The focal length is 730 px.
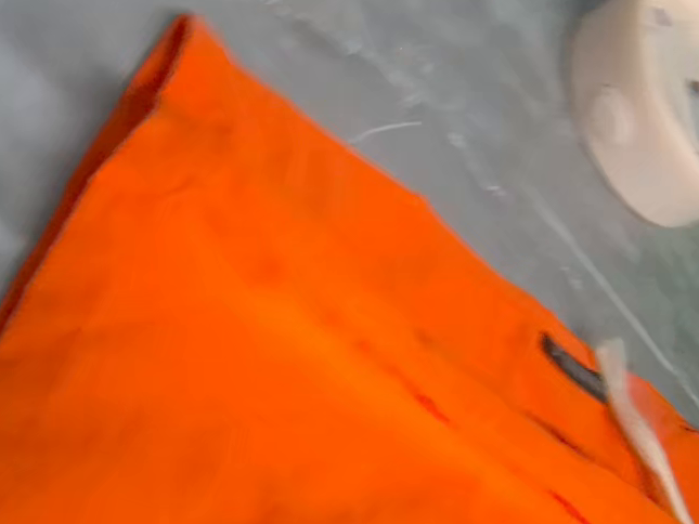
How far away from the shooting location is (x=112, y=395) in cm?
20.4

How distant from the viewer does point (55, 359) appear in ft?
0.645

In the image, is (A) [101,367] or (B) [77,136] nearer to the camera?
(A) [101,367]

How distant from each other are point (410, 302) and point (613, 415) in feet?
0.379

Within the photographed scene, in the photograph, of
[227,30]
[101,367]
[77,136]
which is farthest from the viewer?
[227,30]

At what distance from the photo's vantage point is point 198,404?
22.4cm

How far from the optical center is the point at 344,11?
33.6 centimetres

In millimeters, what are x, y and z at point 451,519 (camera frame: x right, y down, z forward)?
(35, 91, 285)

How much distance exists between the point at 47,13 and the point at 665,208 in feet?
1.074

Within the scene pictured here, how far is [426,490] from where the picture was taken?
0.918ft

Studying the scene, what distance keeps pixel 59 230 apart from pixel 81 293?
20mm

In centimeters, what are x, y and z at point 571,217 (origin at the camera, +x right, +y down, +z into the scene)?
(10.1, -1.8, 40.2)

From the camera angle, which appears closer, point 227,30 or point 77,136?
point 77,136

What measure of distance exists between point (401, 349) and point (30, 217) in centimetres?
14.8

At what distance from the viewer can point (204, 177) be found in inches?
10.01

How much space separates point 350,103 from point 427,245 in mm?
64

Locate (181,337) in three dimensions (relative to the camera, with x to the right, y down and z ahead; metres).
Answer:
(-0.055, 0.023, 0.229)

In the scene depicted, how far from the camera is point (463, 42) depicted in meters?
0.386

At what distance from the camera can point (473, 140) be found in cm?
36.8

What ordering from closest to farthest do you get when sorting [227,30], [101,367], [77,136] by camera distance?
[101,367], [77,136], [227,30]

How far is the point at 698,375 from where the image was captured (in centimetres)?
43.7
